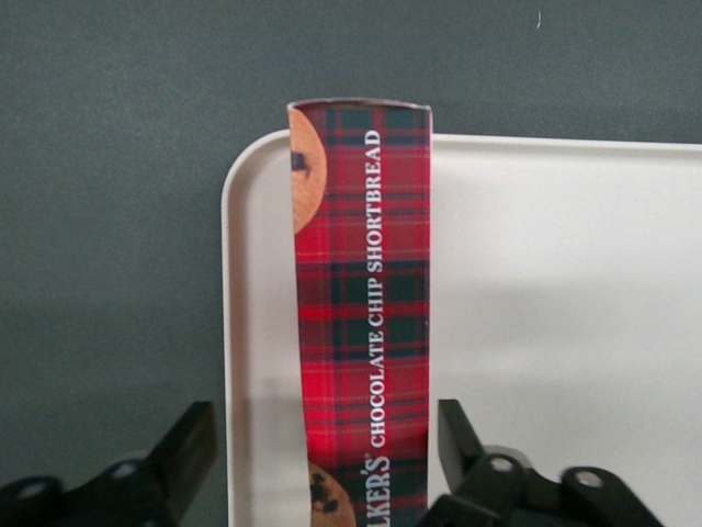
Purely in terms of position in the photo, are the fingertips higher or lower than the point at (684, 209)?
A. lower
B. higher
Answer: A
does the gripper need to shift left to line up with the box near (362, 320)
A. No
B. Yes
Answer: A
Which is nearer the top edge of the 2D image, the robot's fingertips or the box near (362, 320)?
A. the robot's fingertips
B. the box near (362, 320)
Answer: B
